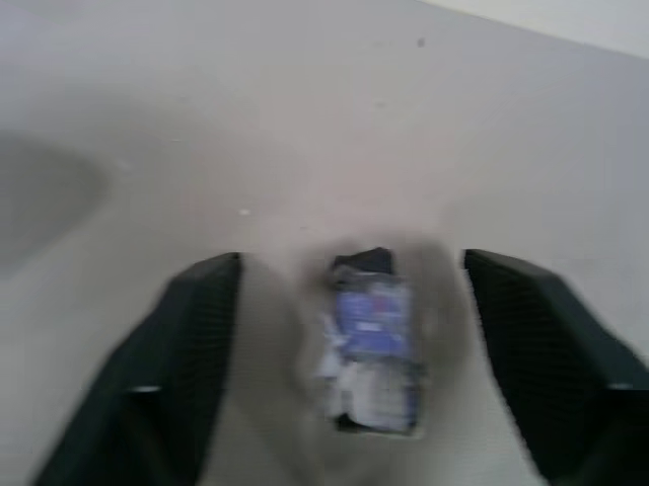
(1) What depth does the camera see the spot at pixel (321,197) at in cm?
Solution: 11.5
(2) From the camera, how far is the spot at pixel (190,317) in cm?
Solution: 6.8
(3) For this image, determine the depth of the spot at pixel (257,245). In cm, please.
Solution: 10.7
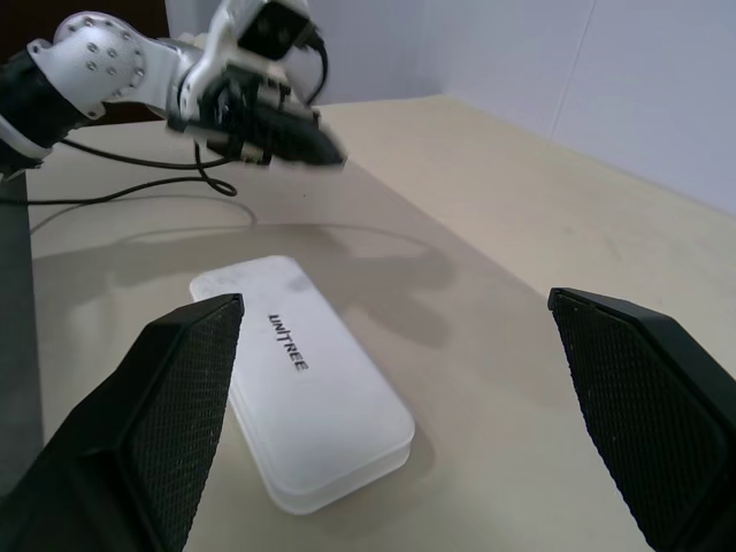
(4) What depth does the camera see the spot at pixel (717,214) at in cm?
Solution: 55.8
(5) From the camera, how far is the spot at pixel (290,391) in cm?
Solution: 27.6
(6) For this image, determine the depth of the spot at pixel (266,147). In cm, please.
Solution: 29.5
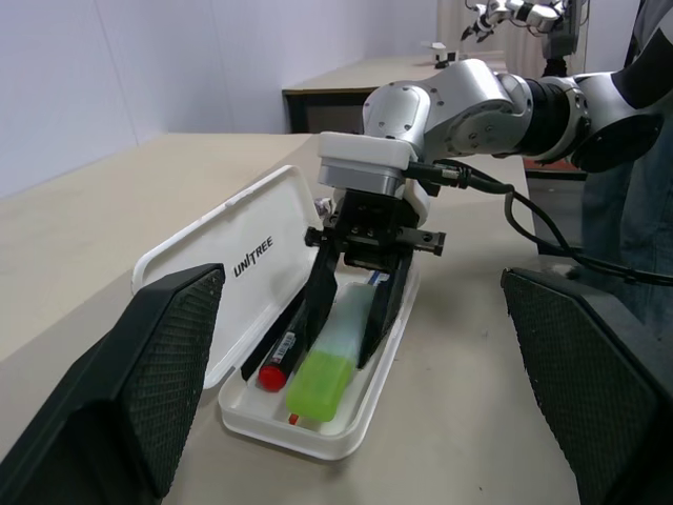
(7) What depth does the camera see the spot at pixel (450,415) at in cm?
Solution: 23.0
(8) From the camera, how far is the spot at pixel (265,478) in cm?
Solution: 20.7
(9) For this image, determine the depth of the spot at pixel (587,376). In cm, please.
Solution: 7.0
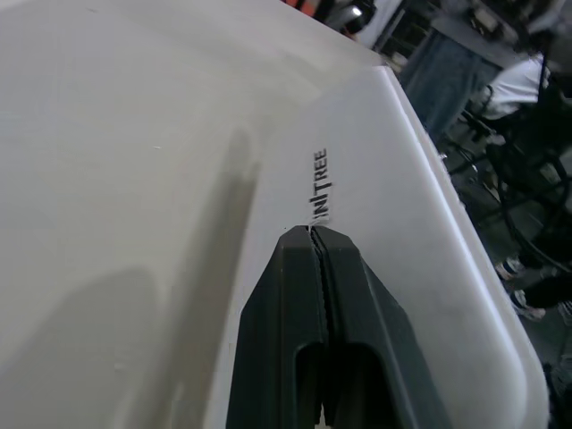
(10) What depth does the camera see the spot at pixel (187,223) at in cm?
Solution: 15.1
(11) From the camera, how far is the spot at pixel (196,197) in cm?
Solution: 16.4
(12) For this image, determine the depth of the spot at pixel (335,254). In cm, please.
Solution: 7.7
